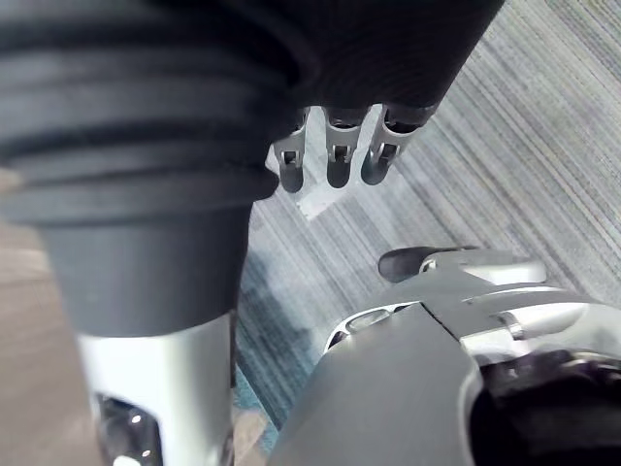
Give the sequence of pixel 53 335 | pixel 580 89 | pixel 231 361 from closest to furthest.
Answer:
pixel 231 361
pixel 53 335
pixel 580 89

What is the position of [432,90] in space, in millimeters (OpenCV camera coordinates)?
(41, -48, 92)

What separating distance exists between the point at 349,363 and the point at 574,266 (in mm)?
575

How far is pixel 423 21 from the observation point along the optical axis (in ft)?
0.206

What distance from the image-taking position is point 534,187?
498 millimetres

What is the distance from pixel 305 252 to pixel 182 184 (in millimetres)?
557

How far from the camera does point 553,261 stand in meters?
0.492

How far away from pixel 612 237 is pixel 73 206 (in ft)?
2.259

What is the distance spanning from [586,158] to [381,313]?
57.7 centimetres

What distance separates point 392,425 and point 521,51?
0.673 metres

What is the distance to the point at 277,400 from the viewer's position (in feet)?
2.041

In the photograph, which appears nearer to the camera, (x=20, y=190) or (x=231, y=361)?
(x=20, y=190)

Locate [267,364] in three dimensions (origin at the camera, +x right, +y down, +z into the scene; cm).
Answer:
(-7.5, 25.8, 62.8)

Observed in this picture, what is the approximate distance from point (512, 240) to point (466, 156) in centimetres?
16.7

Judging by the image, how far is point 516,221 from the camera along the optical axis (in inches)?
19.88

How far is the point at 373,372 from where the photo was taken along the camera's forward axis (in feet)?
0.326

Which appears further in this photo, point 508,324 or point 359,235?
point 359,235

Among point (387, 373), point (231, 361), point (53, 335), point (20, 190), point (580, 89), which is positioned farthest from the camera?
point (580, 89)

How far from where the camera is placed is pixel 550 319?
10.2 centimetres

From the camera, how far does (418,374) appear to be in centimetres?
9.1

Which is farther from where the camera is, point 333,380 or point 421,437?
point 333,380

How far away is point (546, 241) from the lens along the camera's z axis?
0.494m

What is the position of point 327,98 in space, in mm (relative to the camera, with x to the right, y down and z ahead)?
(7, -41, 83)
